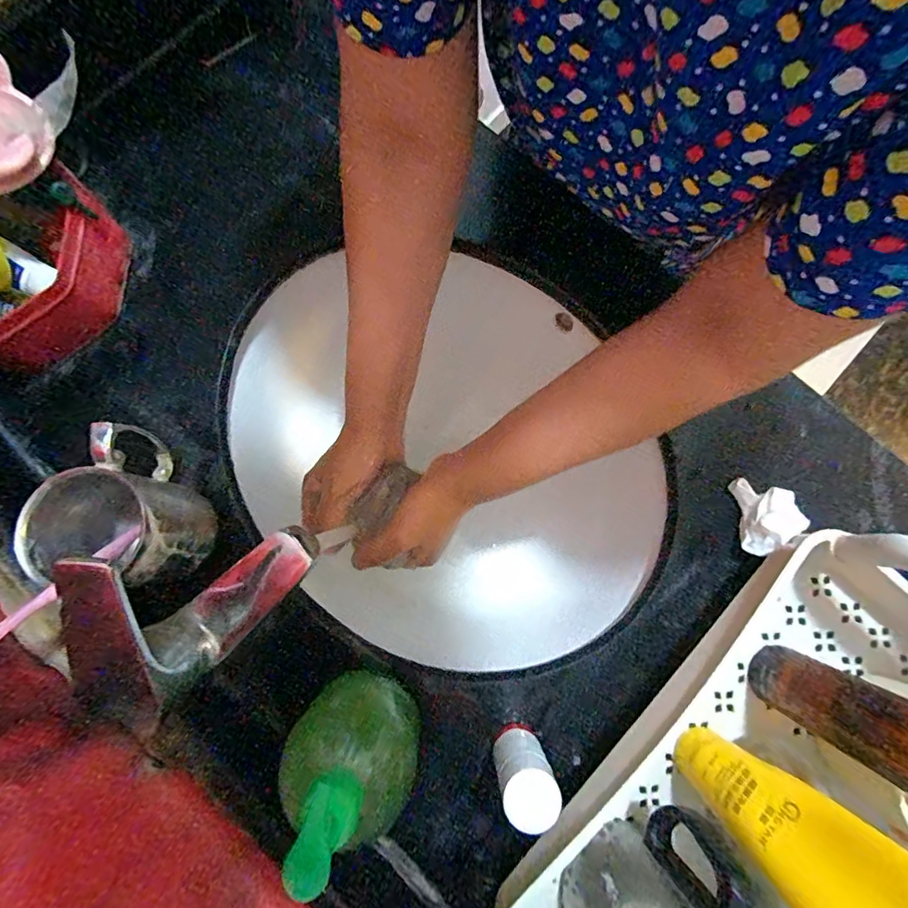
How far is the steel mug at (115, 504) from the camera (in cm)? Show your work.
Edge pixels: (15, 525), (218, 524)
True size ~ 14.4 cm
Size in the image = sqrt((218 - 15)**2 + (525 - 524)**2) = 203 px
Focal length ~ 480 px
Distance = focal length * true size / size in the image = 480 * 14.4 / 203 = 34.0 cm
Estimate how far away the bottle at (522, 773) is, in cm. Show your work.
Edge pixels: (503, 729), (544, 833)
True size ~ 7.6 cm
Size in the image = sqrt((544 - 503)**2 + (833 - 729)**2) = 112 px
Distance = focal length * true size / size in the image = 480 * 7.6 / 112 = 32.6 cm
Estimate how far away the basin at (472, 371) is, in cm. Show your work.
Edge pixels: (231, 462), (665, 462)
True size ~ 45.3 cm
Size in the image = 665 - 231 = 434 px
Distance = focal length * true size / size in the image = 480 * 45.3 / 434 = 50.1 cm
